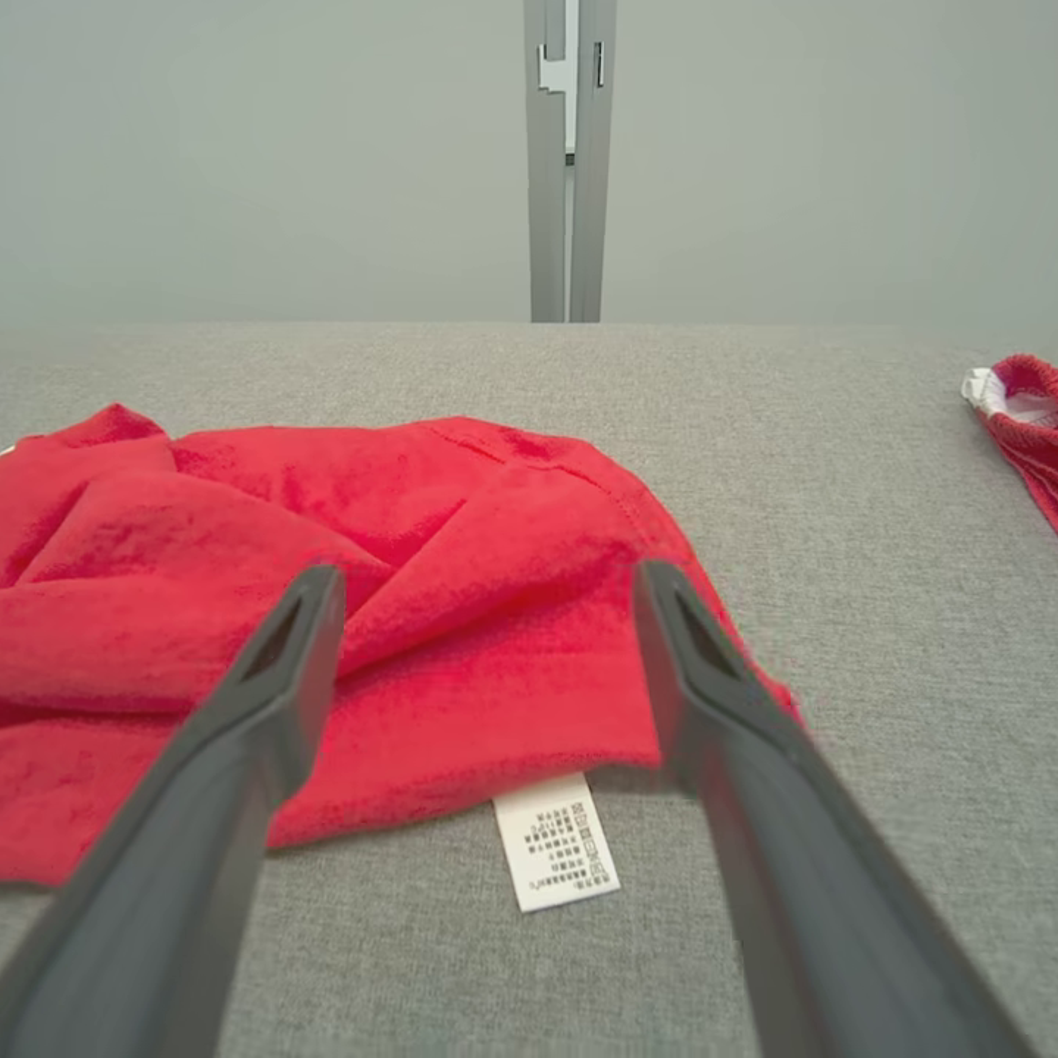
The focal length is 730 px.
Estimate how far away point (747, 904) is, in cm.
6.9
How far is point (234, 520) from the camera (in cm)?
22.4
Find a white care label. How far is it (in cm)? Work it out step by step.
Location: (556, 847)
Edge pixels: (539, 783), (570, 901)
Apparent size = √((570 − 539)² + (901 − 783)²) = 122 px
Actual size ≈ 3.0 cm
Distance from the camera = focal length × actual size ÷ apparent size = 730 × 3.0 ÷ 122 = 18.0 cm
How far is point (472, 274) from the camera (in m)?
0.770
